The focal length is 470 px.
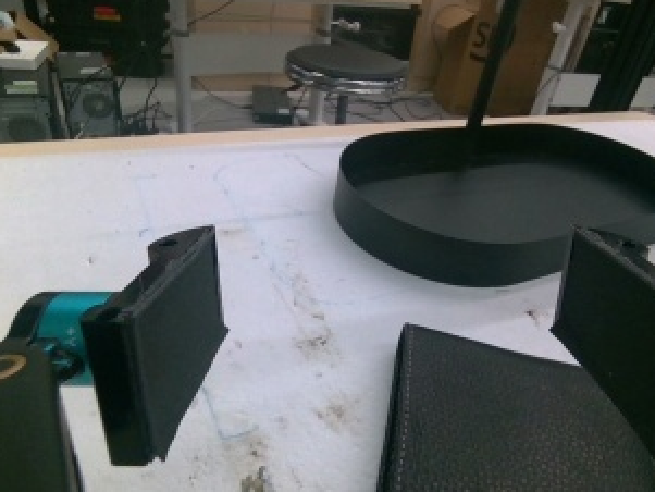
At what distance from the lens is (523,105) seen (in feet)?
8.343

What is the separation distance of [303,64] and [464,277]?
0.999 m

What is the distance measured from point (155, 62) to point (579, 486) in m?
2.691

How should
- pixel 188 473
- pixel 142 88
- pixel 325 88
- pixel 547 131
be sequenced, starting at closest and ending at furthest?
1. pixel 188 473
2. pixel 547 131
3. pixel 325 88
4. pixel 142 88

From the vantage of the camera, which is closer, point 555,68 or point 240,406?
point 240,406

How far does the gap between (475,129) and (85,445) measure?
34.1cm

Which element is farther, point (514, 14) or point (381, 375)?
point (514, 14)

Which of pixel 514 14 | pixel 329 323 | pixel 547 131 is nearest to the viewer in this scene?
pixel 329 323

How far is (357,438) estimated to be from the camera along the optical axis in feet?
0.580

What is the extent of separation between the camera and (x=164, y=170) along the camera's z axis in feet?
1.107

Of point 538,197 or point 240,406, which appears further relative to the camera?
point 538,197

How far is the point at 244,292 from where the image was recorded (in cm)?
23.9

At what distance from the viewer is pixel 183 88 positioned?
5.717ft

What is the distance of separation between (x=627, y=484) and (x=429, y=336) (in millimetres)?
85

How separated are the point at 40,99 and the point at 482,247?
51.94 inches

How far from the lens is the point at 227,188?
32.6 centimetres

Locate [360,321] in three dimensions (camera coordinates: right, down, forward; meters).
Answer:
(0.016, 0.037, 0.230)

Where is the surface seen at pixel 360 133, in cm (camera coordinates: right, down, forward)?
(3.2, -11.0, 46.4)

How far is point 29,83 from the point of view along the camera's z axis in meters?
1.249

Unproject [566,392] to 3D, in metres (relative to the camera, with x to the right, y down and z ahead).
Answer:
(0.095, 0.058, 0.181)

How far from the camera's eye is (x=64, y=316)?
3.10 inches

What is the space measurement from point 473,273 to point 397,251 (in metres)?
0.043

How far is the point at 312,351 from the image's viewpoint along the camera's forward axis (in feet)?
0.692
